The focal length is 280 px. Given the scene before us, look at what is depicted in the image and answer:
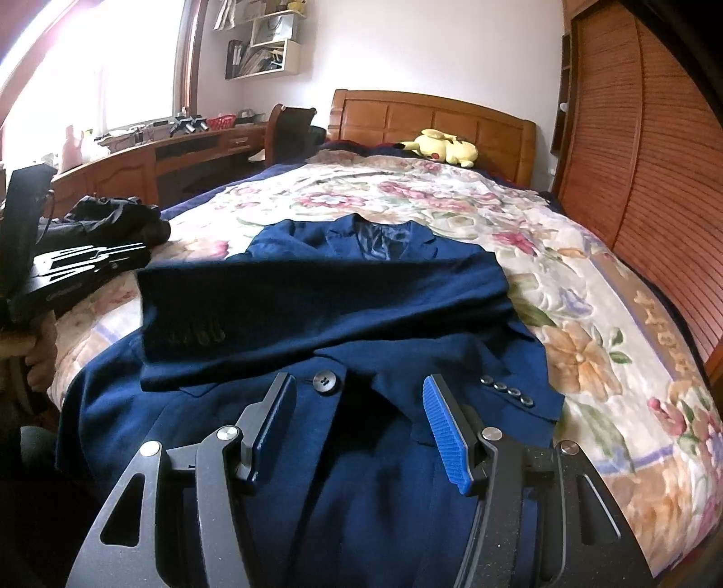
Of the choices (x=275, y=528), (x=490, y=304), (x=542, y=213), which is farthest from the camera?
(x=542, y=213)

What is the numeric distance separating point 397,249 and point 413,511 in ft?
1.302

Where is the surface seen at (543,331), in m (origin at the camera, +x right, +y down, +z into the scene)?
(0.250, 0.033, 0.317)

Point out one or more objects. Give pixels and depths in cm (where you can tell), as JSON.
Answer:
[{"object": "big button", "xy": [327, 381], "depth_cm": 19.1}, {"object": "navy blue suit jacket", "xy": [362, 290], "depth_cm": 28.6}, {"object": "black garment", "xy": [118, 216]}, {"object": "desk", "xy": [135, 158]}, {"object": "wooden headboard", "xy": [434, 118], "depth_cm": 143.5}]

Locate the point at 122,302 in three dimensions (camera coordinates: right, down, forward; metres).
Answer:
(-0.343, -0.007, 0.292)

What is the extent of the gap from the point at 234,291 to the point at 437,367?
0.185 m

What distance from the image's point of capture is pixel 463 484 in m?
0.061

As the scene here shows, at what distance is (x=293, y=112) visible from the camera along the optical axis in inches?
45.28

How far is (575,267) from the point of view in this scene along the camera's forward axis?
0.493 meters

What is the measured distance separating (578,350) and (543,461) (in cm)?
33.3

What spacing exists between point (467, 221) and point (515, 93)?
1509 millimetres

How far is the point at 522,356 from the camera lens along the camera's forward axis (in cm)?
26.2

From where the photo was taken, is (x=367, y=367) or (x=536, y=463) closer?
(x=536, y=463)

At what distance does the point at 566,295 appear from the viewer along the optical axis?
1.336 ft

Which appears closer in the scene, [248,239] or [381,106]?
[248,239]

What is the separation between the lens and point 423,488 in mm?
146

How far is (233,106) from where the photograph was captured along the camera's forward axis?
1.608 m

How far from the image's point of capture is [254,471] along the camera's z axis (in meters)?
0.064
